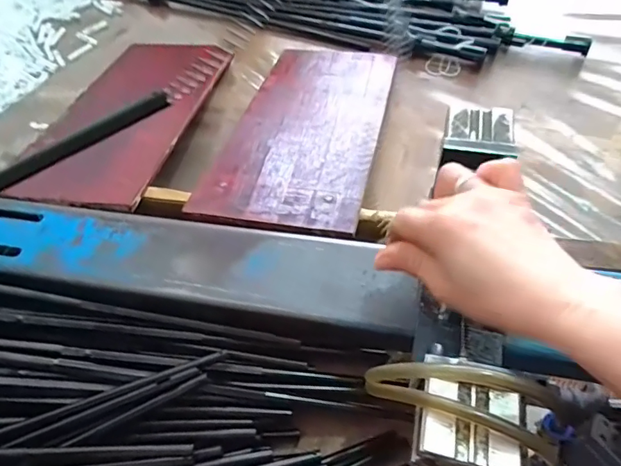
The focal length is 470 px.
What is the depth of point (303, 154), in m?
0.554
